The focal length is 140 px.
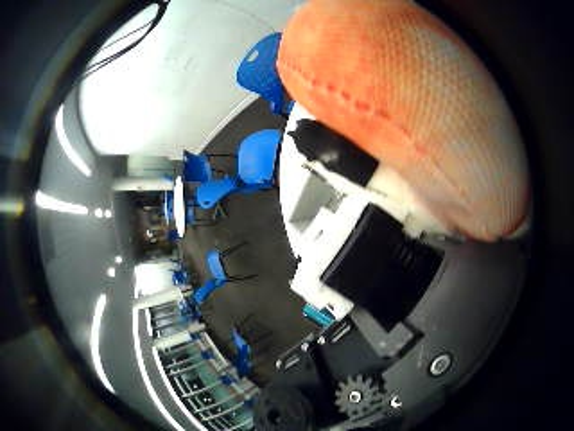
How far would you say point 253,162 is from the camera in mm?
1024

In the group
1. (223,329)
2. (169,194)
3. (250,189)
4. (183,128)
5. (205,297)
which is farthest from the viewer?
(169,194)

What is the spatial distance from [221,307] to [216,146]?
3.986m

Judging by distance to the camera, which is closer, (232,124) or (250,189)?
(250,189)

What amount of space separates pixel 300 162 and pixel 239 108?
2.556 meters

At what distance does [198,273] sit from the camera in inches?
145.44

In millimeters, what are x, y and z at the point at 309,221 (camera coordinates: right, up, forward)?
(53, -21, 284)

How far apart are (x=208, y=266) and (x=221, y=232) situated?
1350mm

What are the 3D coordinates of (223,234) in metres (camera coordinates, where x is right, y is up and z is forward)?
(-1.152, -0.418, 2.386)

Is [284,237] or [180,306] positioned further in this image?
[180,306]

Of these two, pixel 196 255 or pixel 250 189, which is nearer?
pixel 250 189

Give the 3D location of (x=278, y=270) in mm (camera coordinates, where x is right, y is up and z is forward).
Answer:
(-69, -725, 1597)

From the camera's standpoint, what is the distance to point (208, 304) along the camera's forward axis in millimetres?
3449

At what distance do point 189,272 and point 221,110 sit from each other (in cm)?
565.1

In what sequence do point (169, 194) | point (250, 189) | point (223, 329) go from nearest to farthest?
1. point (250, 189)
2. point (223, 329)
3. point (169, 194)

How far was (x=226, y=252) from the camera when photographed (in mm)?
1731

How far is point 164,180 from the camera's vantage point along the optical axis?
365.0 cm

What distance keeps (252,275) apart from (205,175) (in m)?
1.470

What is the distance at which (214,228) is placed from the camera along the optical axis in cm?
261.2

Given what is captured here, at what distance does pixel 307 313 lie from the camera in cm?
48.0

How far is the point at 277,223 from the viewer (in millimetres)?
1582

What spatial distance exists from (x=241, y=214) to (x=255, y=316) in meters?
1.817

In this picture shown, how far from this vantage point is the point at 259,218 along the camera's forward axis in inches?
69.43
